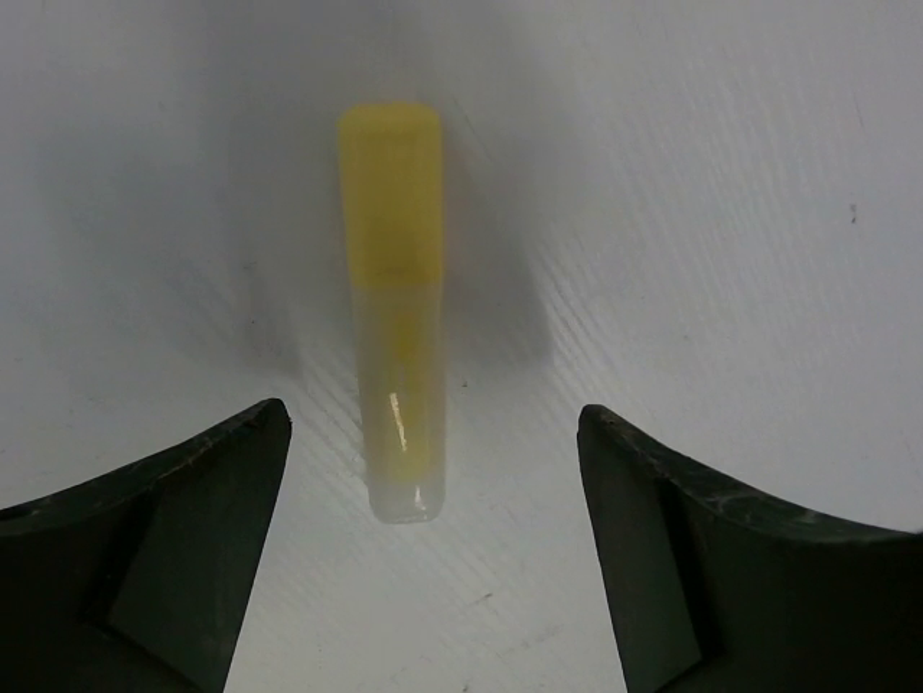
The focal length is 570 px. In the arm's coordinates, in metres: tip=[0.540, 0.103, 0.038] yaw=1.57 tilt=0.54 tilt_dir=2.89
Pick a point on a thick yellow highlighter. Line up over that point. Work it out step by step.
Thick yellow highlighter: at (391, 376)
Spot straight below the gripper: (425, 393)
Error right in the image: about -0.009 m
Error up in the image: about 0.006 m
Image right, in the arm's axes = (cos(yaw), sin(yaw)) = (cos(1.57), sin(1.57)) = (0.001, 1.000)
Image up, in the arm's axes = (-sin(yaw), cos(yaw)) = (-1.000, 0.001)
Move = error right * image right + error up * image up = -0.009 * (0.001, 1.000) + 0.006 * (-1.000, 0.001) = (-0.006, -0.009) m
Target = tip + move = (0.540, 0.103) + (-0.006, -0.009) = (0.534, 0.094) m
Distance to move = sqrt((-0.006)^2 + (-0.009)^2) = 0.011 m
Lined up before the move (within 0.02 m)? 0.011 < 0.02, so yes
